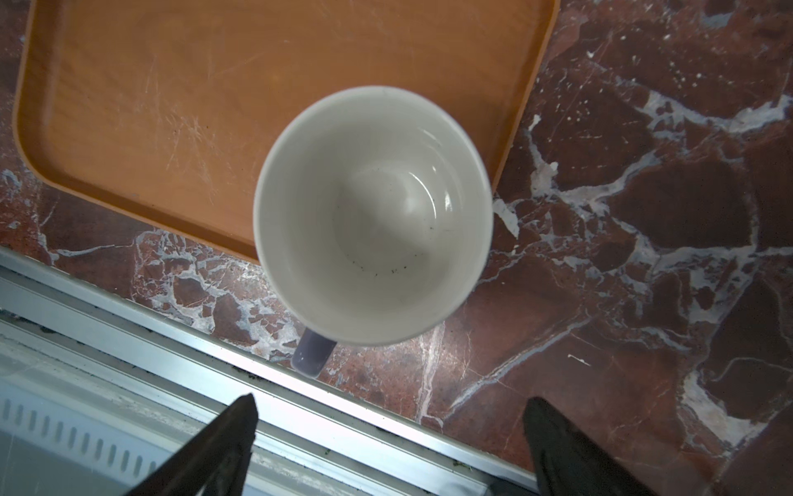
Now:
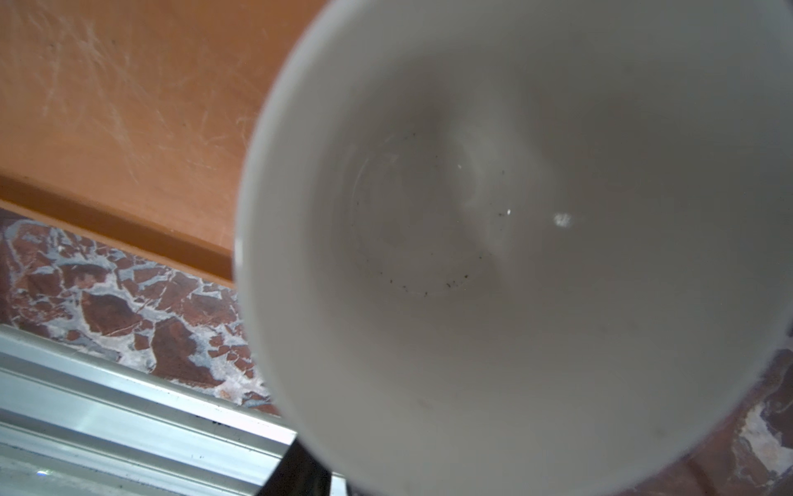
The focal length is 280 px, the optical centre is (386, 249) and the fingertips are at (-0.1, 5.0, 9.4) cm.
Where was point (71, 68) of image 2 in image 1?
[184, 142]
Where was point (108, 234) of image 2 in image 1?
[196, 236]
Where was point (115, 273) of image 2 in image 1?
[195, 264]
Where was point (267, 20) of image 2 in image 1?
[290, 108]
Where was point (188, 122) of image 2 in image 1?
[244, 168]
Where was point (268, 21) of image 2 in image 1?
[291, 108]
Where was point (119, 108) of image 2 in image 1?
[207, 162]
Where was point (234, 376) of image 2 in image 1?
[265, 337]
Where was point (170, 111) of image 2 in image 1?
[234, 162]
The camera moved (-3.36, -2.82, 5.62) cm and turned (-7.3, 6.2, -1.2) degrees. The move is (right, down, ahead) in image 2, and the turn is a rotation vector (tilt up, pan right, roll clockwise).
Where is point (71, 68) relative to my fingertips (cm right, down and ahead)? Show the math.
In image 1: (184, 142)
Lens distortion: small
Without the rotation = (184, 142) rotated by (7.3, -6.2, 1.2) degrees = (121, 81)
Parallax in x = 121 - 71 = 50 px
Pixels from centre = 121 - 386 = -265 px
Depth = (focal length * move right - pixels from centre * move ahead) / parallax = (280 * (-3.36) - (-265) * 5.62) / 50 = (-940.8 - (-1489.3)) / 50 = 548.5 / 50 = 11.0 cm
Right of the camera ~ -12.4 cm
Down from the camera ~ -6.7 cm
Offset = (right, down, depth) - fingertips = (-12.4, -6.7, 11.0) - (-0.1, 5.0, 9.4) = (-12.3, -11.7, 1.6) cm
Between the fingers? no
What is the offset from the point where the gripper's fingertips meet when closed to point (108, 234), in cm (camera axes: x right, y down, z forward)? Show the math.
In image 1: (196, 236)
Lens distortion: small
Without the rotation = (196, 236) rotated by (7.3, -6.2, 1.2) degrees = (145, 192)
Parallax in y = 192 - 234 = -42 px
Pixels from centre = 192 - 249 = -57 px
Depth = (focal length * move down - pixels from centre * move ahead) / parallax = (280 * (-2.82) - (-57) * 5.62) / (-42) = (-789.6 - (-320.34)) / (-42) = -469.26 / (-42) = 11.2 cm
Right of the camera = (x - centre x) * depth / focal length = (108 - 386) * 11.2 / 280 = -11.1 cm
Down from the camera = (y - centre y) * depth / focal length = (234 - 249) * 11.2 / 280 = -0.6 cm
Offset = (right, down, depth) - fingertips = (-11.1, -0.6, 11.2) - (-0.1, 5.0, 9.4) = (-11.0, -5.6, 1.8) cm
Between the fingers? no
